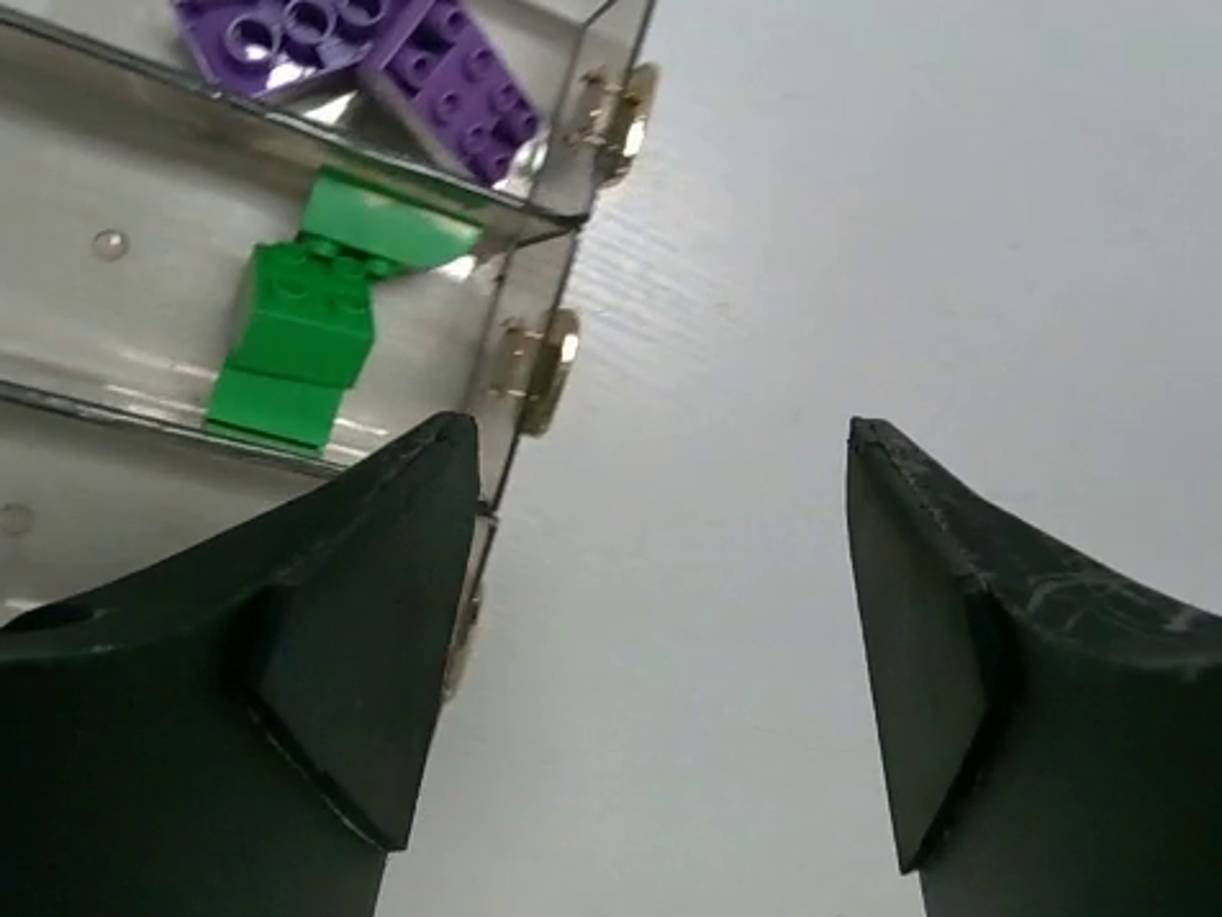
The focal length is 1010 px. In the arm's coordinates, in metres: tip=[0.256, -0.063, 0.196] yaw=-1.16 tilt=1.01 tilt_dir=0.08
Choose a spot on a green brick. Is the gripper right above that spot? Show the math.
Green brick: at (293, 412)
Where the gripper would land: (411, 404)
Gap right in the image: about -0.037 m
Gap up in the image: about 0.000 m
Image right, in the arm's axes = (cos(yaw), sin(yaw)) = (cos(-1.16), sin(-1.16)) = (0.399, -0.917)
Image up, in the arm's axes = (-sin(yaw), cos(yaw)) = (0.917, 0.399)
Move = gap right * image right + gap up * image up = -0.037 * (0.399, -0.917) + 0.000 * (0.917, 0.399) = (-0.015, 0.034) m
Goal = tip + move = (0.256, -0.063) + (-0.015, 0.034) = (0.241, -0.029) m
Length of the move = sqrt((-0.015)^2 + 0.034^2) = 0.037 m
Lined up (within 0.02 m)? 0.037 >= 0.02, so no
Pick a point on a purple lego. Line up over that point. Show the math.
Purple lego: at (432, 70)
Where the gripper would land: (411, 404)
Gap right in the image: about -0.005 m, after correcting for the viewing angle (in raw pixels, the point is right of the landing spot)
Gap up in the image: about 0.093 m
Image right, in the arm's axes = (cos(yaw), sin(yaw)) = (cos(-1.16), sin(-1.16)) = (0.399, -0.917)
Image up, in the arm's axes = (-sin(yaw), cos(yaw)) = (0.917, 0.399)
Move = gap right * image right + gap up * image up = -0.005 * (0.399, -0.917) + 0.093 * (0.917, 0.399) = (0.083, 0.042) m
Goal = tip + move = (0.256, -0.063) + (0.083, 0.042) = (0.339, -0.021) m
Length of the move = sqrt(0.083^2 + 0.042^2) = 0.093 m
Already lined up (within 0.02 m)? 0.093 >= 0.02, so no
